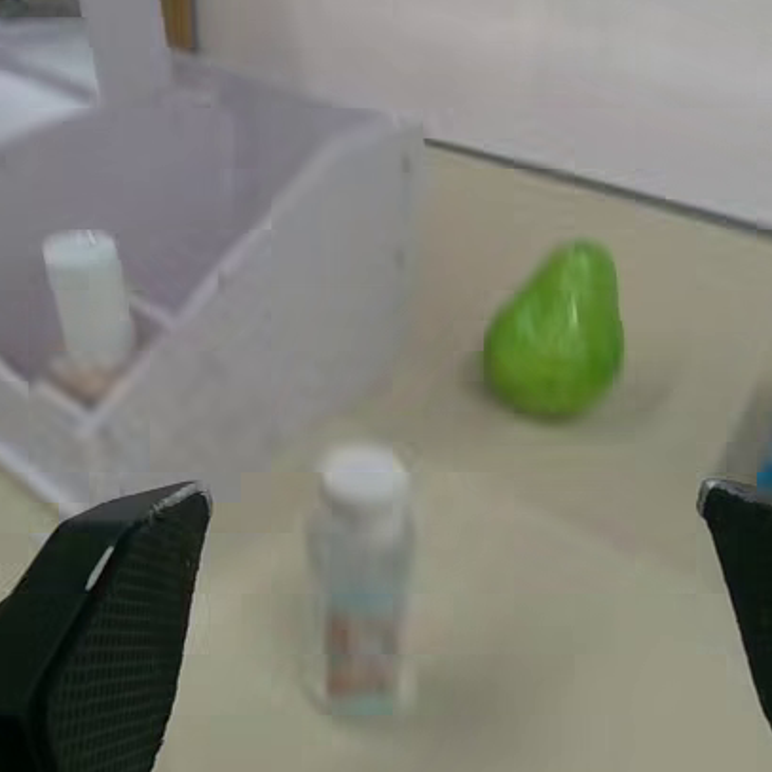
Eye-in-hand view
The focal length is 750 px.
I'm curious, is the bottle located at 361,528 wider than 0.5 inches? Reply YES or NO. YES
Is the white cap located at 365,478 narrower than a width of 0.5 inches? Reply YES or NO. NO
